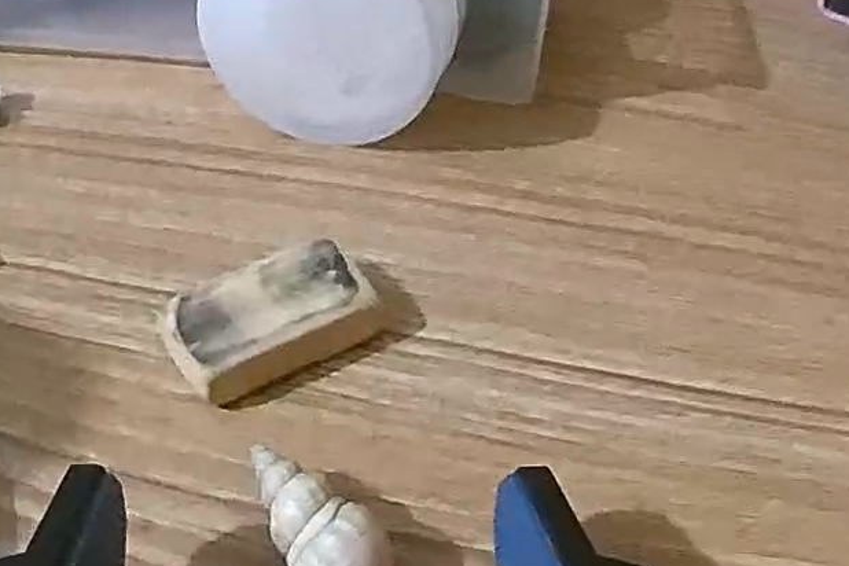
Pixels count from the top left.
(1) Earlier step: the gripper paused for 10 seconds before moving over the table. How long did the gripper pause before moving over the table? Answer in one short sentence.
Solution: The gripper paused for 10 seconds.
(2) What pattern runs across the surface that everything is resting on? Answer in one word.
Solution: Woodgrain
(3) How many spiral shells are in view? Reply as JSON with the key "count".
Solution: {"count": 1}
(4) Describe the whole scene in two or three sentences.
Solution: A light brown tabletop with streaky lines holds a cream-coloured block with dark smudges on top and a pale, pointed spiral shell. A round white object sits at the top edge, partly out of view. Two dark gripper fingertips, one with a blue face, reach in from the bottom.
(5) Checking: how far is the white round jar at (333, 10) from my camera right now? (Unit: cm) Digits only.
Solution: 19.9
